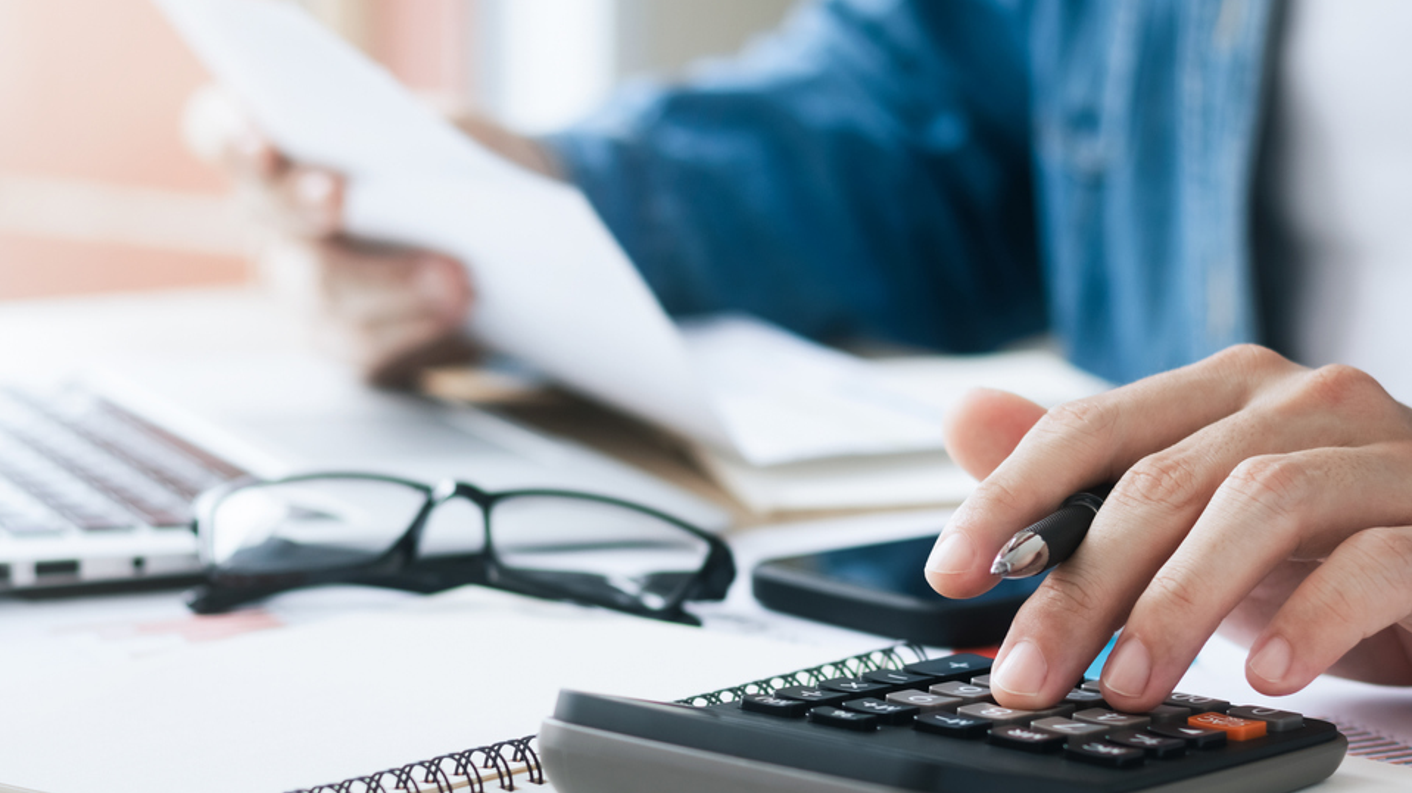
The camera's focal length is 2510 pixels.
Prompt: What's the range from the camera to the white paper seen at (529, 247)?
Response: ~76.6 centimeters.

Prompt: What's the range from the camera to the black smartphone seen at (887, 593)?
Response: ~61.3 centimeters.

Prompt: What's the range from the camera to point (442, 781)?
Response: ~48.4 centimeters.

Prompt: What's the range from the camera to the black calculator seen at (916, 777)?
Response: ~43.5 centimeters.

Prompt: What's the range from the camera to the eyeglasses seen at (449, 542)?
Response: ~65.9 centimeters.

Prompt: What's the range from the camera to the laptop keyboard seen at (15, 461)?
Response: ~73.3 centimeters.

